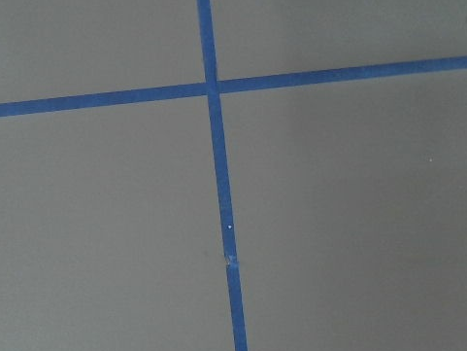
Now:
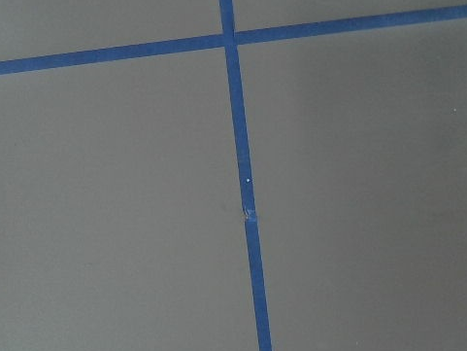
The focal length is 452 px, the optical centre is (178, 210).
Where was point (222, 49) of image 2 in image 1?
[205, 97]
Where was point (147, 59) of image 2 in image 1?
[130, 106]
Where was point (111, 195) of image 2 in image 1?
[93, 241]
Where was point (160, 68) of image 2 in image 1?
[143, 115]
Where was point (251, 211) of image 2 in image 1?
[233, 257]
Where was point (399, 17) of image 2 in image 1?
[378, 69]
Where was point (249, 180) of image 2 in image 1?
[230, 226]
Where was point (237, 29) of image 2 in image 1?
[220, 78]
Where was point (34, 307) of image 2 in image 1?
out of view
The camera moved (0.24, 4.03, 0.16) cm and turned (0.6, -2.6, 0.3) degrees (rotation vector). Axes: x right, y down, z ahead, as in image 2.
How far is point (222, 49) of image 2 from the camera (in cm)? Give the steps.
Same point in image 1: (205, 97)
Lens distortion: small
Without the rotation = (205, 97) rotated by (-0.6, 2.6, -0.3) degrees = (225, 101)
Parallax in y = 101 − 49 = 52 px
Pixels from centre = 101 − 210 = -109 px
Depth = (focal length × move down − pixels from centre × move ahead) ÷ parallax = (452 × 4.03 − (-109) × 0.16) ÷ 52 = (1821.56 − (-17.44)) ÷ 52 = 1839 ÷ 52 = 35.4 cm
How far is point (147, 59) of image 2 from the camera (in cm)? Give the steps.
Same point in image 1: (130, 106)
Lens distortion: small
Without the rotation = (130, 106) rotated by (-0.6, 2.6, -0.3) degrees = (150, 112)
Parallax in y = 112 − 59 = 53 px
Pixels from centre = 112 − 210 = -98 px
Depth = (focal length × move down − pixels from centre × move ahead) ÷ parallax = (452 × 4.03 − (-98) × 0.16) ÷ 53 = (1821.56 − (-15.68)) ÷ 53 = 1837.24 ÷ 53 = 34.7 cm
